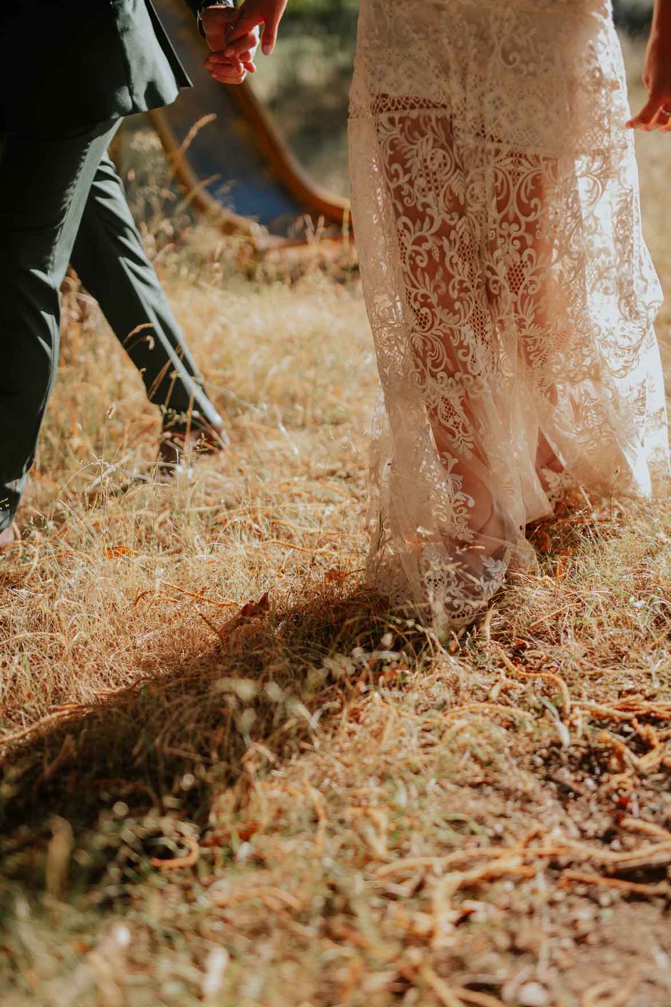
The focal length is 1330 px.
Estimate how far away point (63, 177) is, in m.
2.35
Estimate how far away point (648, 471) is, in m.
2.56
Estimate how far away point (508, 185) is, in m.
2.21
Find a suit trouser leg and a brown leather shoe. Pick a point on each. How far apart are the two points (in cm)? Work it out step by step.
Suit trouser leg: pixel (135, 300), depth ≈ 274.3 cm
Brown leather shoe: pixel (187, 445), depth ≈ 275.3 cm
Difference across the image ≈ 31.7 cm
Depth difference = 275.3 - 274.3 = 1.0 cm
Straight-line distance = sqrt(difference across the image^2 + depth difference^2) = sqrt(31.7^2 + 1.0^2) = 31.7 cm
